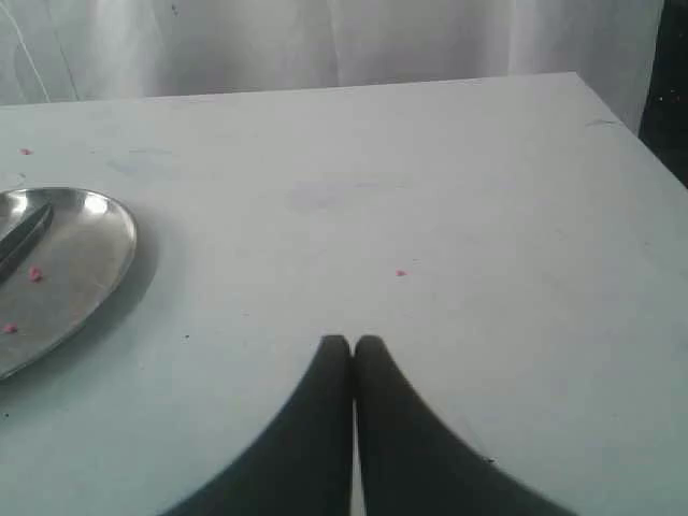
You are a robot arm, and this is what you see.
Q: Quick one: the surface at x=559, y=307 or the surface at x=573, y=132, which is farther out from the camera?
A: The surface at x=573, y=132 is the farther one.
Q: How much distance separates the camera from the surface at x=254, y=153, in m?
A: Maybe 0.562 m.
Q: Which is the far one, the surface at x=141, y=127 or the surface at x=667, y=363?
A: The surface at x=141, y=127 is more distant.
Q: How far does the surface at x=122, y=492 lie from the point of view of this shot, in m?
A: It's 0.260 m away.
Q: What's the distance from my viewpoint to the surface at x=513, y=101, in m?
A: Somewhere near 0.640 m.
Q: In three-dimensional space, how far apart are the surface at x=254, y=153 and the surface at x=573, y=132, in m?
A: Just about 0.337 m.
